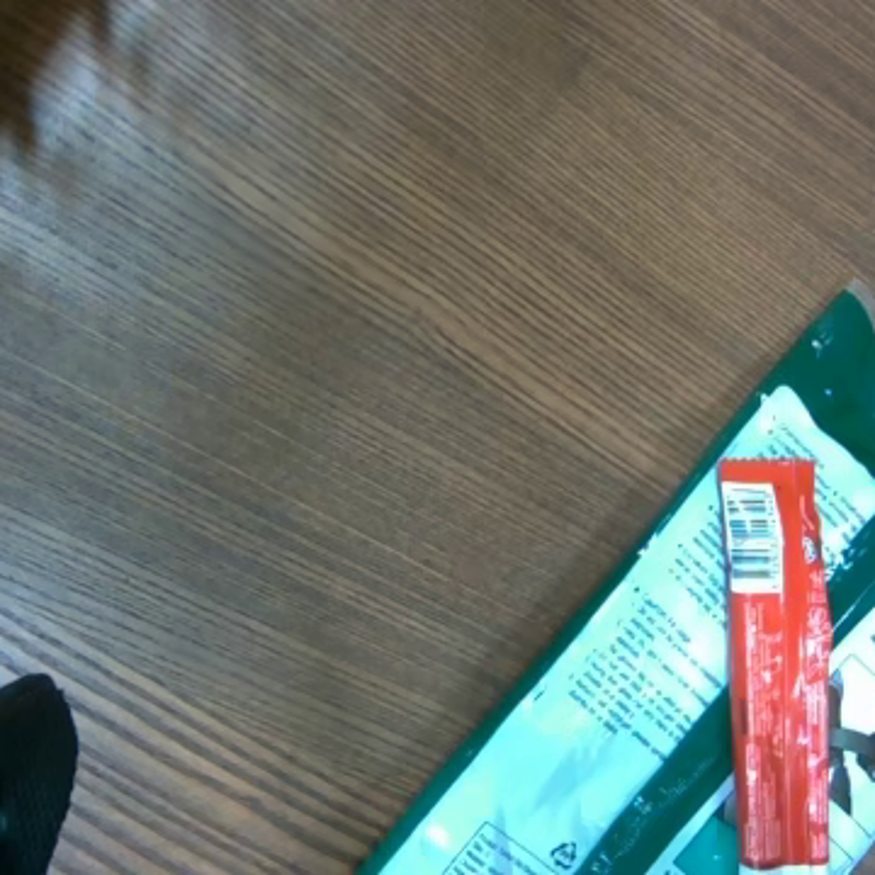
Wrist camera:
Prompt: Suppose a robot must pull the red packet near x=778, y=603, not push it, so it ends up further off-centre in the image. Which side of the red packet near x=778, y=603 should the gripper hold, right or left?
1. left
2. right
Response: 2. right

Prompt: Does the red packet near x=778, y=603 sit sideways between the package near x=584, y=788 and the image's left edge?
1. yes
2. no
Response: 2. no

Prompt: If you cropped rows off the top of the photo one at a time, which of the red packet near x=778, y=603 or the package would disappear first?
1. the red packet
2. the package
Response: 1. the red packet

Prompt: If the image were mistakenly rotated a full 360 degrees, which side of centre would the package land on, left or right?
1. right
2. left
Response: 1. right

